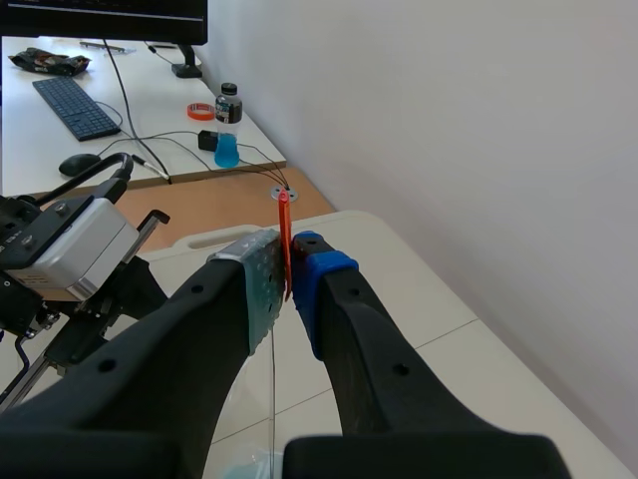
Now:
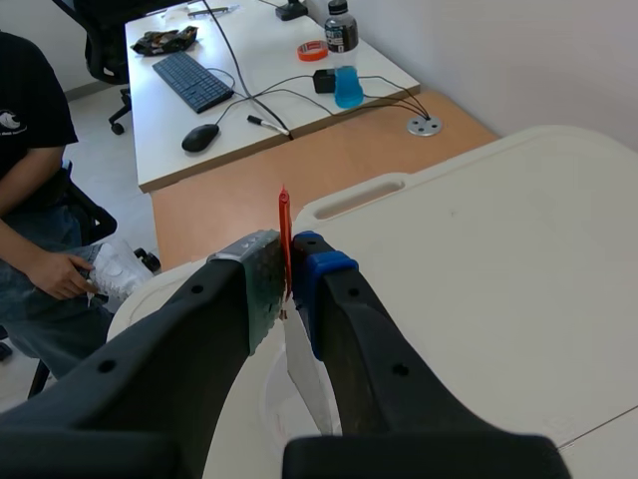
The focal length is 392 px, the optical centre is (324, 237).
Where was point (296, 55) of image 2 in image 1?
[185, 111]
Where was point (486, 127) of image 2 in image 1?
[329, 202]
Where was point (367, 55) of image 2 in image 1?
[247, 128]
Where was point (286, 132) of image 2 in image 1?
[166, 176]
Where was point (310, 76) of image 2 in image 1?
[196, 133]
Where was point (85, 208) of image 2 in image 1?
out of view
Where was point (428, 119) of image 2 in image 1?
[287, 189]
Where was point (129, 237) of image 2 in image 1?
out of view
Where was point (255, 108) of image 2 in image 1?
[140, 149]
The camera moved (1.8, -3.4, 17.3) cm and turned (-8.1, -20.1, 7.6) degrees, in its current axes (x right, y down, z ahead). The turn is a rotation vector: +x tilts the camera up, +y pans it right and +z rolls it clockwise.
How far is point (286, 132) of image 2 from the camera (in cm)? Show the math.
Match in image 1: (166, 176)
Lens distortion: small
With the camera's turn undone = (166, 176) rotated by (8.1, 20.1, -7.6) degrees = (299, 136)
Shift in x = 299 − 286 = 13 px
Pixels from centre = 299 − 324 = -25 px
Depth = (focal length × move right − pixels from centre × move ahead) / shift = (392 × 1.8 − (-25) × 17.3) / 13 = (705.6 − (-432.5)) / 13 = 1138.1 / 13 = 87.5 cm
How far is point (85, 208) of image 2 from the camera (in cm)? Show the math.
Match in image 1: out of view, so can't triangulate
Depth by eye ≈ 127.1 cm
